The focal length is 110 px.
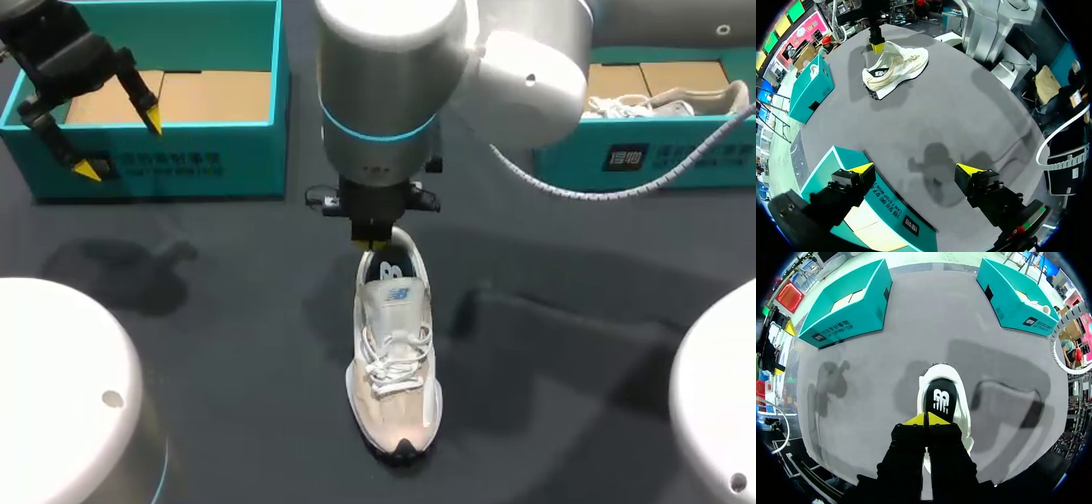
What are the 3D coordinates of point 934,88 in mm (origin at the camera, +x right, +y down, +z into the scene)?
(50, -136, 383)

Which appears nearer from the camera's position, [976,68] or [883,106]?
[883,106]

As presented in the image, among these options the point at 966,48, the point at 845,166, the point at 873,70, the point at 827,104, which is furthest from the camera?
the point at 966,48

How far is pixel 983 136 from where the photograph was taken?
0.320 metres

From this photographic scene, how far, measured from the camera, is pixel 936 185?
0.940ft

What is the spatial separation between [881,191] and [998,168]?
1.189 ft

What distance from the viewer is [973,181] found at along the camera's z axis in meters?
0.068

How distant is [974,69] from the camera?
0.405m

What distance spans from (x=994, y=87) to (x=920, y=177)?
1.481 feet

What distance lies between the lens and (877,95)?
14.36 inches

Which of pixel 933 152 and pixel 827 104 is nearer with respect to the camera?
pixel 933 152

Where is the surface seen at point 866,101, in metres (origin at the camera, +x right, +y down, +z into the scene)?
(-0.207, -0.093, 0.384)

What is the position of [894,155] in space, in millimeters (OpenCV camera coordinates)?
(-77, 91, 319)

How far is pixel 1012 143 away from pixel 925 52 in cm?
48.8

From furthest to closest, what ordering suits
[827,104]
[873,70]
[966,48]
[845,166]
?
[966,48] > [827,104] > [873,70] > [845,166]

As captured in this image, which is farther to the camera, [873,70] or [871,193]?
[873,70]

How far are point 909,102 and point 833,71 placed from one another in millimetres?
597

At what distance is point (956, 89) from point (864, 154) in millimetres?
389

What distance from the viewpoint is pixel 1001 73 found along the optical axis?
66.2 centimetres

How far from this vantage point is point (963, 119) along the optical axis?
342 millimetres

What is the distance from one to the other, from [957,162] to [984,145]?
105 mm

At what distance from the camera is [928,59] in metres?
0.432

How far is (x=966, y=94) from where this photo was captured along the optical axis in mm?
368
